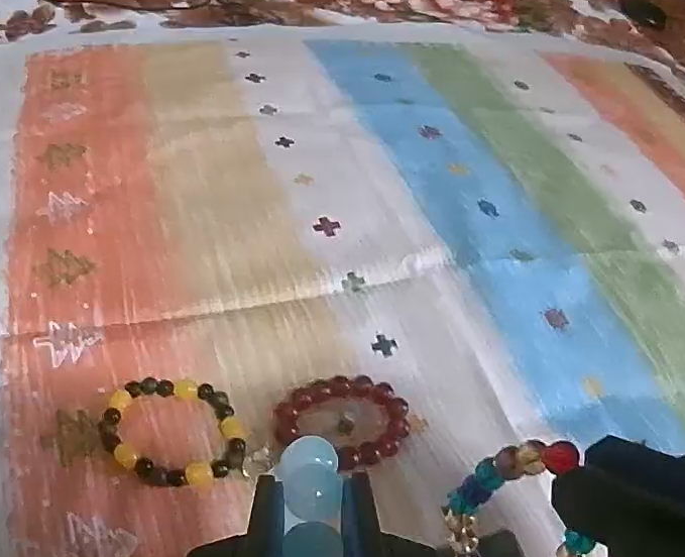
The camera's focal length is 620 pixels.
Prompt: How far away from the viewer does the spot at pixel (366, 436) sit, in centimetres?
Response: 34.3 centimetres

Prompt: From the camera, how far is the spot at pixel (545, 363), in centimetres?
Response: 40.2 centimetres

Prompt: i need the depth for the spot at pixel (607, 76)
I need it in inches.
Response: 32.4 inches

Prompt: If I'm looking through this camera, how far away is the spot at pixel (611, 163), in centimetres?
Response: 62.7 centimetres

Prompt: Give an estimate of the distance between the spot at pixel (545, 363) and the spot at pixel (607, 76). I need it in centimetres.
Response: 60.7 centimetres

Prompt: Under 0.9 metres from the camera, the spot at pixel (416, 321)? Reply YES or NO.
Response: YES

